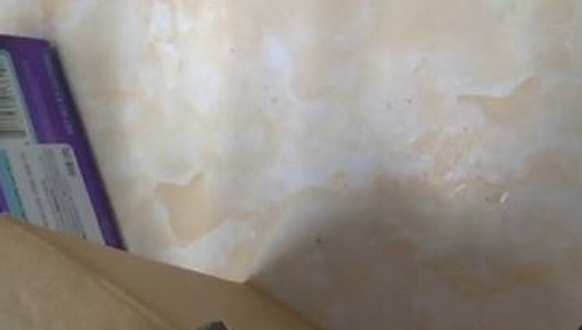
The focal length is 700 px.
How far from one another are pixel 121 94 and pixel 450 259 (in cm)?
17.5

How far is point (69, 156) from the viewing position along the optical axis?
33.9 centimetres

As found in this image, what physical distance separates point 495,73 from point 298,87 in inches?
3.17

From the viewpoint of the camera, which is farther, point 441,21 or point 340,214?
point 340,214

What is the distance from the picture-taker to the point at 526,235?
217 millimetres

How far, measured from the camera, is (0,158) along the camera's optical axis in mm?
316

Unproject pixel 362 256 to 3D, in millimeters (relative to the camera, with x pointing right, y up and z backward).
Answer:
(27, -34, -257)

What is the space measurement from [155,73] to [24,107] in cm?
6.1

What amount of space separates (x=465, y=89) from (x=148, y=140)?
0.153 metres

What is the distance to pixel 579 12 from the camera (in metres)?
0.206

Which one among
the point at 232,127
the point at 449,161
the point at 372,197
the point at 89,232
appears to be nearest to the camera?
the point at 449,161

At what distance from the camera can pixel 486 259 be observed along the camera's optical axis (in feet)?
0.741

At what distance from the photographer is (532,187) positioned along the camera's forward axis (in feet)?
0.707

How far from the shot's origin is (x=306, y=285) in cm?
27.4

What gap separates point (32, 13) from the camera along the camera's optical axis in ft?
1.217

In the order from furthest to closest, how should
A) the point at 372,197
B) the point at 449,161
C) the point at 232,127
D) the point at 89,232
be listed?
the point at 89,232
the point at 232,127
the point at 372,197
the point at 449,161

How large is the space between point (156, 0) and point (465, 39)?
14.6 centimetres

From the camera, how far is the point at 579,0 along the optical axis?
0.675 feet

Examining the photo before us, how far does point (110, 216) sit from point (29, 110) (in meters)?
0.057

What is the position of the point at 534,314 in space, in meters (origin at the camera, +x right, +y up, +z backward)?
(0.080, -0.049, -0.216)

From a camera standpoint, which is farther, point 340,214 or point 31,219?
point 31,219

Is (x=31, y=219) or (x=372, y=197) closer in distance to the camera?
(x=372, y=197)

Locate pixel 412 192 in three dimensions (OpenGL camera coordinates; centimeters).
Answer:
(4.3, -1.0, -24.3)
